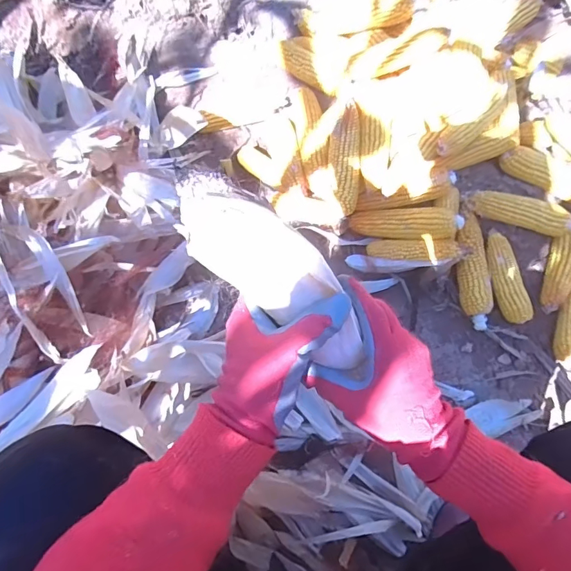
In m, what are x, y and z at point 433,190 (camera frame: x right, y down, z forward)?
(0.256, -0.165, 0.732)

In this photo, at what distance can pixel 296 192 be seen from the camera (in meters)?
0.77

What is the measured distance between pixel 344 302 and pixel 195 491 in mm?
161

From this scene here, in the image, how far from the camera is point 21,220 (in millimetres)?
654

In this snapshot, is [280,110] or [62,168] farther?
[280,110]

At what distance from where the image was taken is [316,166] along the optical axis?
75.8 cm

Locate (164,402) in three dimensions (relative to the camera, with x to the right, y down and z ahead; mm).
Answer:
(-197, 191, 690)

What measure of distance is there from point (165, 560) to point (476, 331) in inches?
26.34

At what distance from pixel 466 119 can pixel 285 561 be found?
0.77 m

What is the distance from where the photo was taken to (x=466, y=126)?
716 mm

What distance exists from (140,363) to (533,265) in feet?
2.31

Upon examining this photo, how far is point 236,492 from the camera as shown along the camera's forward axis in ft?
0.97

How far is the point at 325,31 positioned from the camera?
856 millimetres

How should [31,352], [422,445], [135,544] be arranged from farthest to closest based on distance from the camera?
[31,352]
[422,445]
[135,544]

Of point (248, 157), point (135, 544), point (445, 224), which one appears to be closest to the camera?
point (135, 544)

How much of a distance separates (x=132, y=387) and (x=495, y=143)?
0.71 meters

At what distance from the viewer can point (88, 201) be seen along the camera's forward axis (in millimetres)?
745

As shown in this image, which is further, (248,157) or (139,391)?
(248,157)

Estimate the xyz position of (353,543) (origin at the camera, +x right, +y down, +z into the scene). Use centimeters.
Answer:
(10.1, 38.6, 63.5)

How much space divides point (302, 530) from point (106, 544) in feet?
1.48

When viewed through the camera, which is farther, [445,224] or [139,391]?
[445,224]

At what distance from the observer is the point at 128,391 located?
1.982 ft

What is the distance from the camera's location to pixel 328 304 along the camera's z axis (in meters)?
0.29
